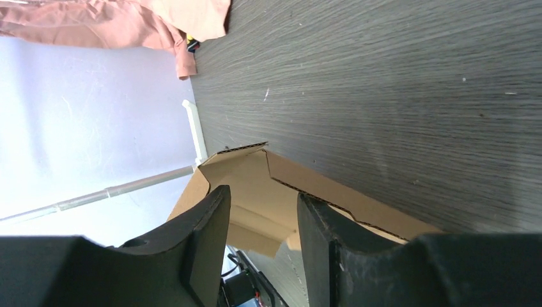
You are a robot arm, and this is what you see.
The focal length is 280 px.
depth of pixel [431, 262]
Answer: 3.3 cm
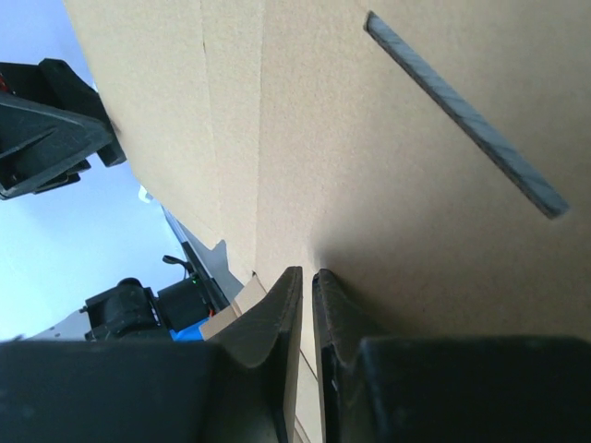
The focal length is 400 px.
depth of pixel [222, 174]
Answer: 20.3 cm
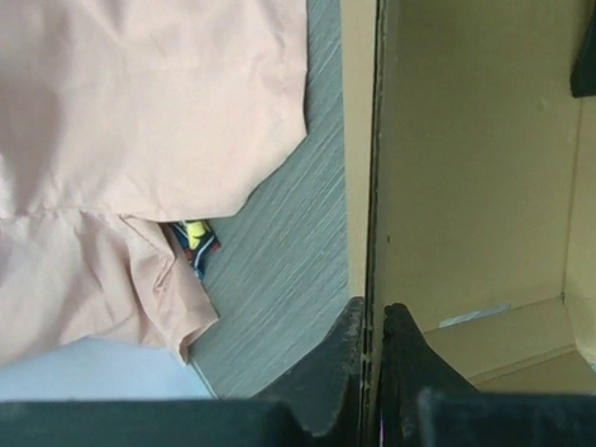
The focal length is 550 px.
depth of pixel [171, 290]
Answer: 58.8 cm
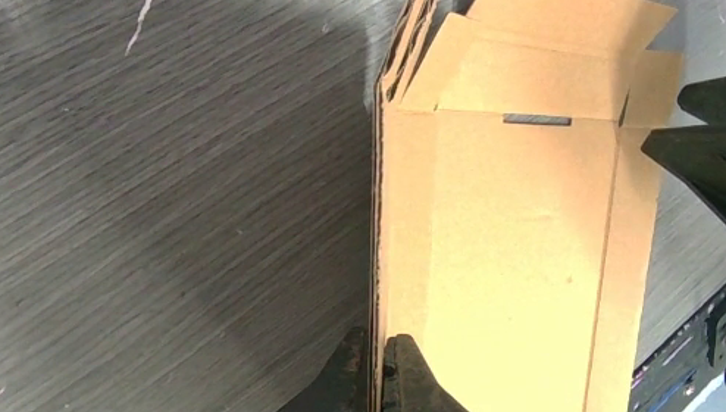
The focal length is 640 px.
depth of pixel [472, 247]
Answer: 29.3 cm
